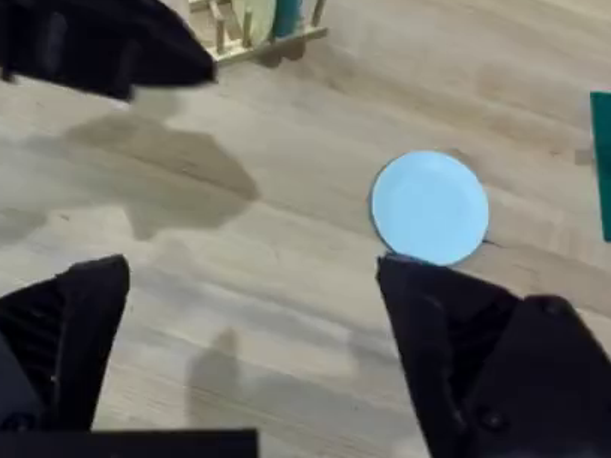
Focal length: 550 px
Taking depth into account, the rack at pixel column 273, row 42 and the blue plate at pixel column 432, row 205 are 23 centimeters apart.
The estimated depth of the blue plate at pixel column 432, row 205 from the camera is 55 centimeters.
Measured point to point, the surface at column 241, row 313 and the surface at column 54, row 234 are 19 centimeters apart.
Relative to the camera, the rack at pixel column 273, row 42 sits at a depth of 55 centimeters.
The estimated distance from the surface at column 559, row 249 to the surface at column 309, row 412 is 29 centimeters.
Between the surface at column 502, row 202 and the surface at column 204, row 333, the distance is 32 centimeters.
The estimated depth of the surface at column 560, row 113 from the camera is 60 centimeters.
